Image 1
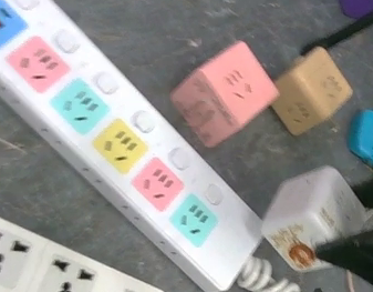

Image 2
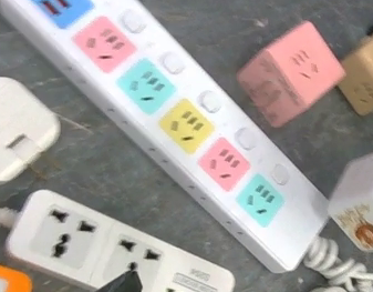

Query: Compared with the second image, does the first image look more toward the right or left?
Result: right
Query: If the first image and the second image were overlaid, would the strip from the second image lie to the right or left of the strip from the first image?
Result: right
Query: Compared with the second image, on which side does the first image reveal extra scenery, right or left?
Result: right
